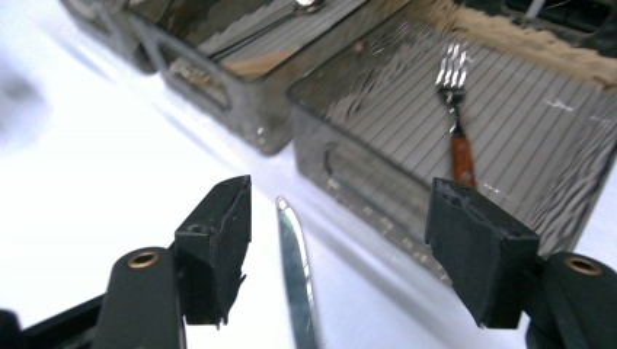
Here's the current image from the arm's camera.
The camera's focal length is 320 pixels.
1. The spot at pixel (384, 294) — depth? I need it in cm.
Approx. 19.1 cm.
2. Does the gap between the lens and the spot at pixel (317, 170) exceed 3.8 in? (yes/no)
Yes.
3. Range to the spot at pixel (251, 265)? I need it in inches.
Approx. 8.1 in.
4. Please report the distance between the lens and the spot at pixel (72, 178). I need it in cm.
Approx. 25.2 cm.
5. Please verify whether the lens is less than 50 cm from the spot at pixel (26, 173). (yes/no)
Yes.
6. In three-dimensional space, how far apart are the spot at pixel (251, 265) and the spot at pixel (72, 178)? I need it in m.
Approx. 0.170 m.
